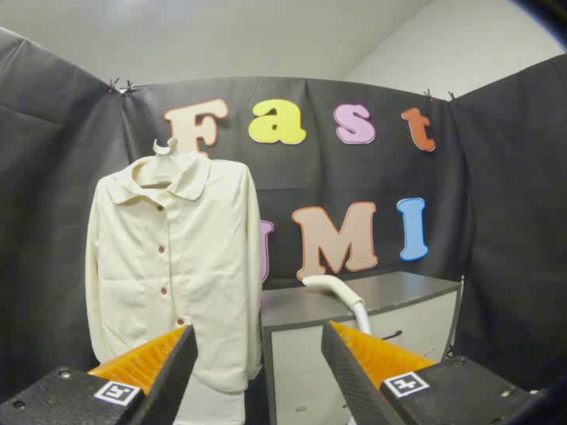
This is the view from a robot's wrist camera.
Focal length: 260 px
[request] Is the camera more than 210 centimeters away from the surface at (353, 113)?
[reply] No
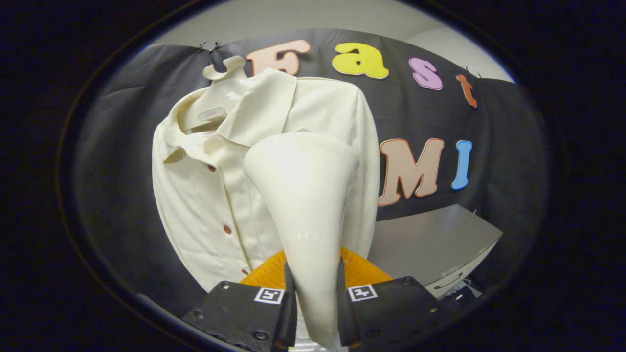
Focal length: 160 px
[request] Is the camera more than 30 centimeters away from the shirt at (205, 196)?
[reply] No
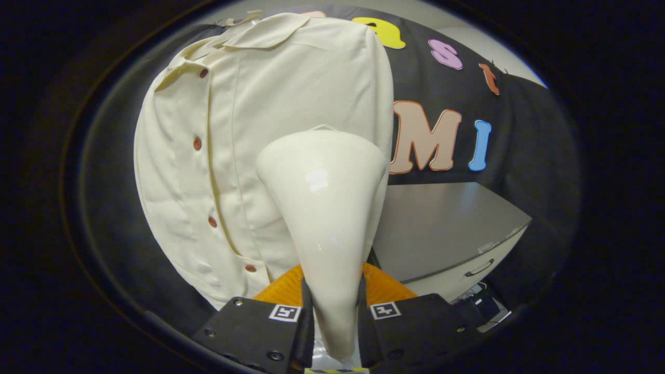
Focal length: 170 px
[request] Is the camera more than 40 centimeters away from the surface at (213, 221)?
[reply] No
